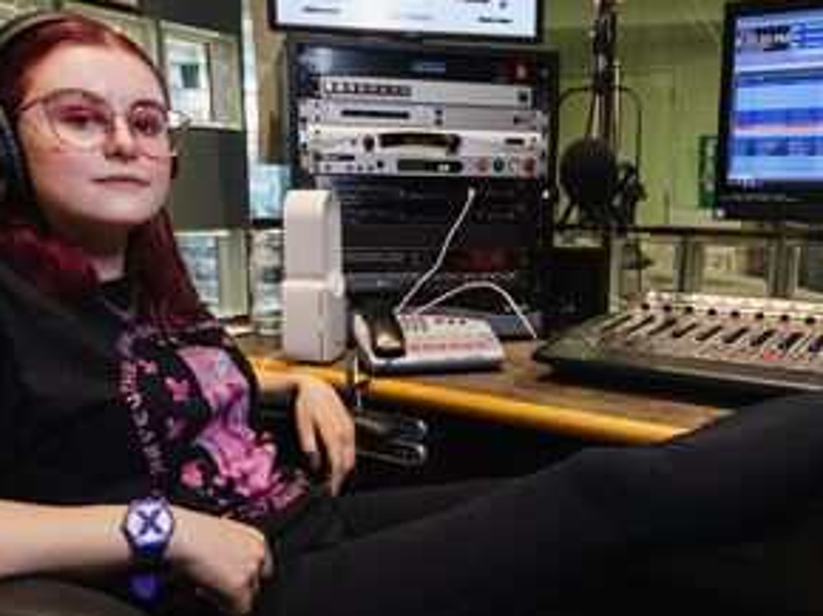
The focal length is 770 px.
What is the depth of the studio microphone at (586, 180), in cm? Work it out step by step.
Edge pixels: (590, 136), (590, 220)
Actual span across the view ≈ 15.3 cm
Span in pixels = 220 - 136 = 84 px
Distance from the camera = focal length * actual span / span in pixels = 770 * 15.3 / 84 = 140.2 cm
